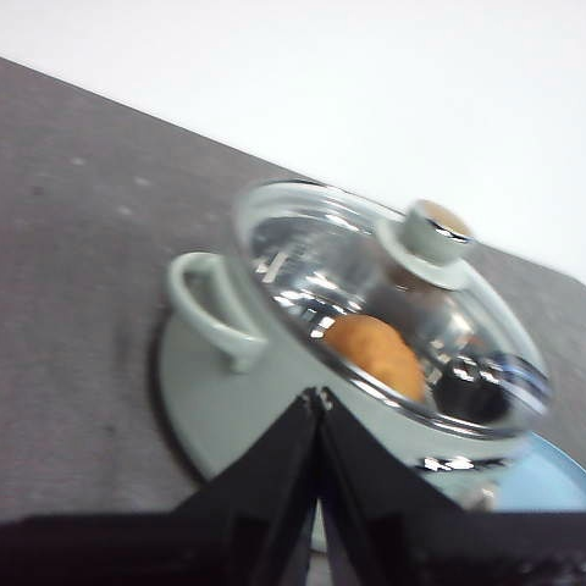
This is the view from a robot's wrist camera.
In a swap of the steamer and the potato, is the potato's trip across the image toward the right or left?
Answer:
left
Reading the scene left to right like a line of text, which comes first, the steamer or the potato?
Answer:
the steamer
